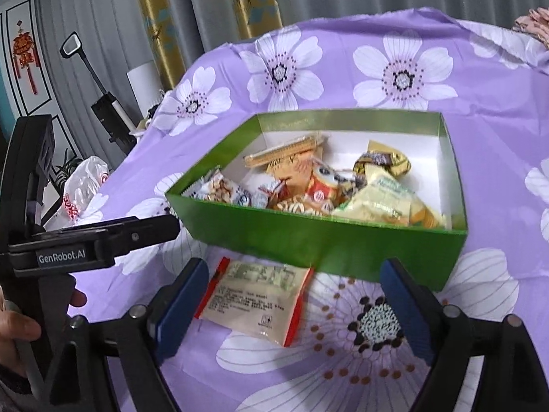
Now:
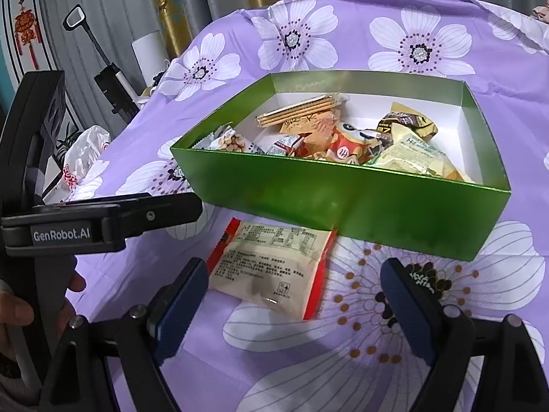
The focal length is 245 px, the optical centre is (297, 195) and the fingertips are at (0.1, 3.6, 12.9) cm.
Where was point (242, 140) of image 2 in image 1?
[230, 184]
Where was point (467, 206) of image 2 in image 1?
[429, 247]
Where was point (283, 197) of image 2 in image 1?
[267, 239]
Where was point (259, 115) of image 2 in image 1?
[246, 155]
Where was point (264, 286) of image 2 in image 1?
[250, 318]
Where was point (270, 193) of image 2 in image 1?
[254, 235]
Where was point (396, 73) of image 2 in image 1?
[374, 109]
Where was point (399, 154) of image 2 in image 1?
[368, 197]
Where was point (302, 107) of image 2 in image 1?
[284, 148]
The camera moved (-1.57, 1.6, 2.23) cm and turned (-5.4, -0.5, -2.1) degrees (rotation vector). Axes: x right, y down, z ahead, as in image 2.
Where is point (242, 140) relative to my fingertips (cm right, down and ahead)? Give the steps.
Same point in image 1: (230, 184)
Lens distortion: too large to triangulate
Depth ~ 24.3 cm
Right of the camera ~ -5.7 cm
Down from the camera ~ -5.7 cm
Offset = (right, down, depth) - fingertips = (-5.7, -5.7, 24.3) - (0.1, 3.6, 12.9) = (-5.8, -9.3, 11.4) cm
Between the fingers? no
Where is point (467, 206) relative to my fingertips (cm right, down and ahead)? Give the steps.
Same point in image 1: (429, 247)
Lens distortion: too large to triangulate
Depth ~ 11.5 cm
Right of the camera ~ 9.7 cm
Down from the camera ~ 0.6 cm
Offset = (right, down, depth) - fingertips = (9.7, 0.6, 11.5) - (0.1, 3.6, 12.9) = (9.6, -3.0, -1.4) cm
Between the fingers? no
